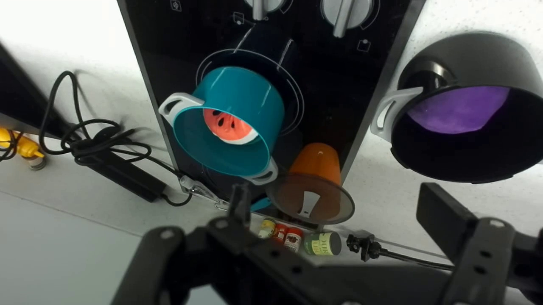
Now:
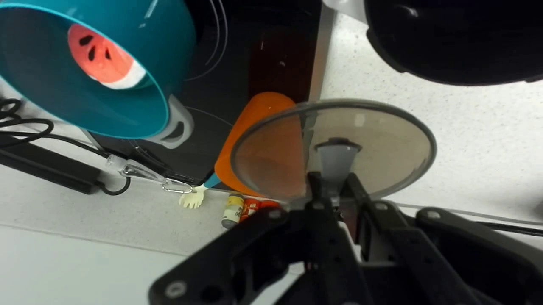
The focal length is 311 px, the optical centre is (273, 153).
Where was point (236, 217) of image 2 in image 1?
[268, 237]
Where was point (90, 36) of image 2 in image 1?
[221, 110]
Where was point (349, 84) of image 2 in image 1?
[374, 156]
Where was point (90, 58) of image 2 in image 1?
[219, 125]
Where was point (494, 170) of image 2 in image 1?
hidden
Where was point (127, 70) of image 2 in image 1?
[244, 135]
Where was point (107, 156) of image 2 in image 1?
[181, 176]
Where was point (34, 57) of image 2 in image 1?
[189, 121]
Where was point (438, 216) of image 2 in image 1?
on the gripper
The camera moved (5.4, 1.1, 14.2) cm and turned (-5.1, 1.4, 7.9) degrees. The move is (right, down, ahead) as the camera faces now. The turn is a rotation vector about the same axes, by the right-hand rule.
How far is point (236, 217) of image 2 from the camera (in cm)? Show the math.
Same point in image 1: (268, 237)
Lens distortion: small
With the camera's turn undone = (268, 237) rotated by (5.1, -1.4, -7.9) degrees = (270, 208)
Disparity in x = 270 - 236 = 34 px
Pixels from centre = 270 - 273 = -3 px
Depth = (focal length * move right - pixels from centre * move ahead) / disparity = (311 * 5.4 - (-3) * 14.2) / 34 = (1679.4 - (-42.6)) / 34 = 1722 / 34 = 50.6 cm
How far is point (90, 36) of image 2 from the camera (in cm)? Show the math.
Same point in image 1: (221, 110)
Lens distortion: small
With the camera's turn undone = (221, 110) rotated by (5.1, -1.4, -7.9) degrees = (205, 89)
Disparity in x = 205 - 90 = 115 px
Pixels from centre = 205 - 273 = -68 px
Depth = (focal length * move right - pixels from centre * move ahead) / disparity = (311 * 5.4 - (-68) * 14.2) / 115 = (1679.4 - (-965.6)) / 115 = 2645 / 115 = 23.0 cm
